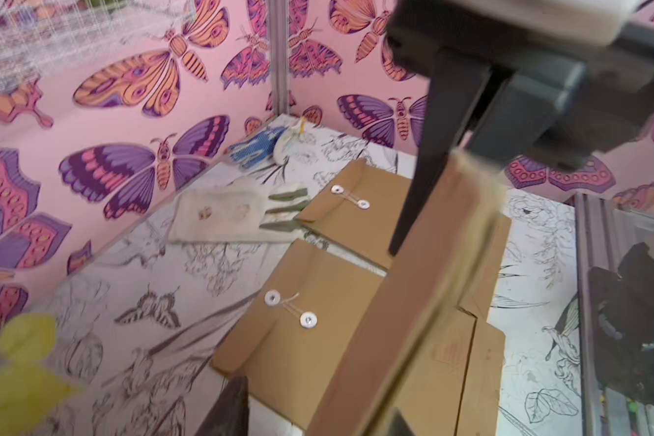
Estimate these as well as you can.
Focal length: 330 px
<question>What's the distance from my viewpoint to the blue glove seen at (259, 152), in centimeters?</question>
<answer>approx. 77.5 cm</answer>
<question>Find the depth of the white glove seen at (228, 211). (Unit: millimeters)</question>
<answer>approx. 635 mm</answer>
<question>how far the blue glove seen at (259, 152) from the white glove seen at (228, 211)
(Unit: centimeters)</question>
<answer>approx. 19.4 cm</answer>
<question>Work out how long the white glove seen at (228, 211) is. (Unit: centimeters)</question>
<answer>approx. 23.9 cm</answer>
